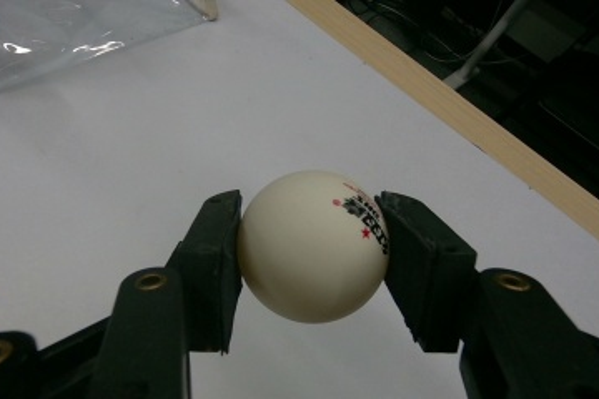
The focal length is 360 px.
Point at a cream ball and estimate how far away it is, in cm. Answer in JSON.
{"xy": [311, 248], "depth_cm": 8.0}
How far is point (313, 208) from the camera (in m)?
0.08
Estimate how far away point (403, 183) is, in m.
0.30
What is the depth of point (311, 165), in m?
0.29
